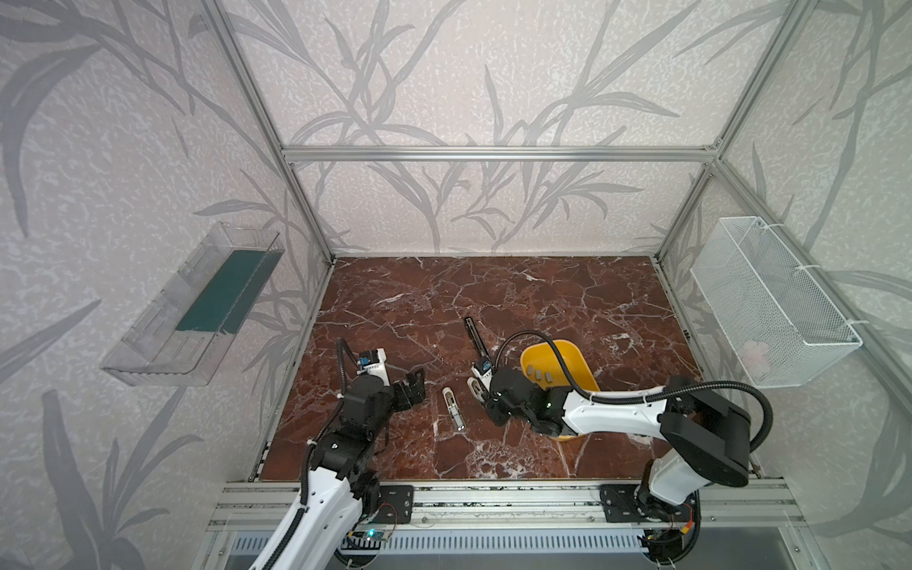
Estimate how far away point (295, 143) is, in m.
0.95
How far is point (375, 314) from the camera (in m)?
1.08
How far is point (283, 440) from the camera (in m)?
0.85
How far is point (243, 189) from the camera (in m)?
0.84
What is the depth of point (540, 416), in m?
0.64
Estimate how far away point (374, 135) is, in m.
0.94
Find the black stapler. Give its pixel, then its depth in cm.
(472, 330), 101.7 cm
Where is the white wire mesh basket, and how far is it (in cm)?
(777, 338), 77.4 cm
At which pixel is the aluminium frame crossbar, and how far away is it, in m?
(290, 153), 0.951 m
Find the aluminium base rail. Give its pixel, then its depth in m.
(234, 506), 0.767 m
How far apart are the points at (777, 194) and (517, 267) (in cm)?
70.2
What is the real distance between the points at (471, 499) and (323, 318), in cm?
66.4
